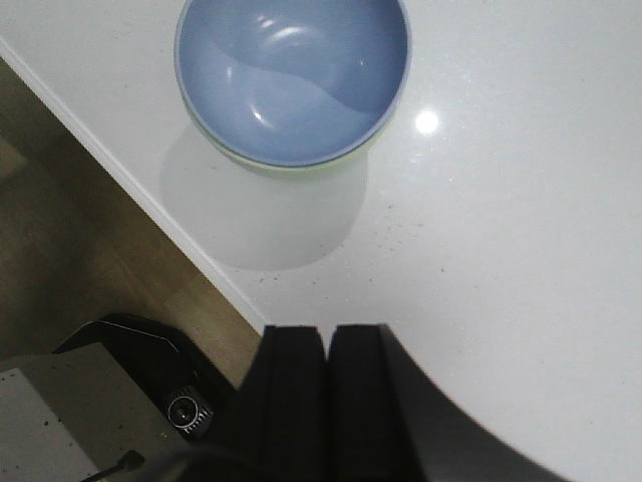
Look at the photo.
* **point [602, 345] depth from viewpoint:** 0.306 metres
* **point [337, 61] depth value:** 0.335 metres
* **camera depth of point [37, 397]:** 0.625 metres
